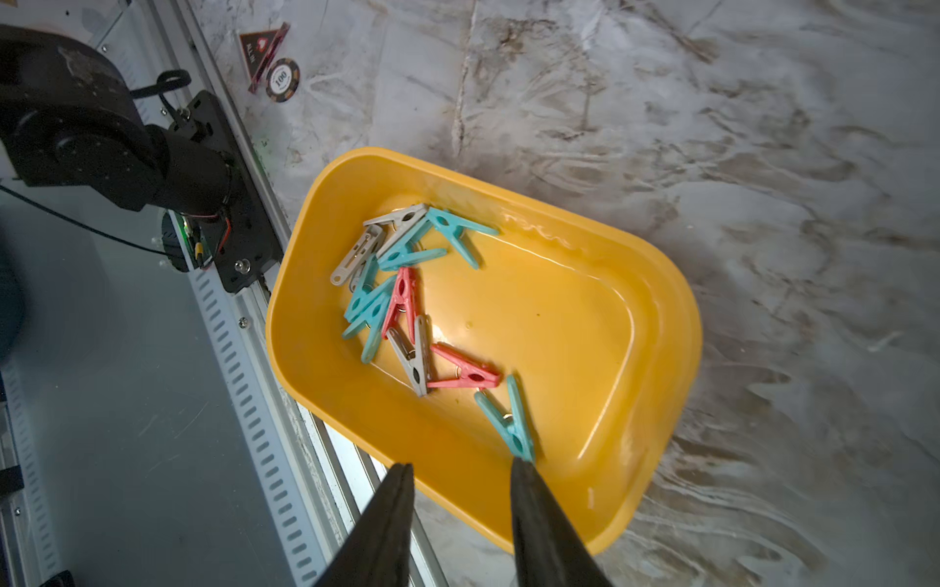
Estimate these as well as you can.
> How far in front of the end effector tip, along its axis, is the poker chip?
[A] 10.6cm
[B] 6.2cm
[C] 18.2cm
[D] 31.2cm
[D] 31.2cm
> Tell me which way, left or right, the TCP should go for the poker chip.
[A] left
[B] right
[A] left
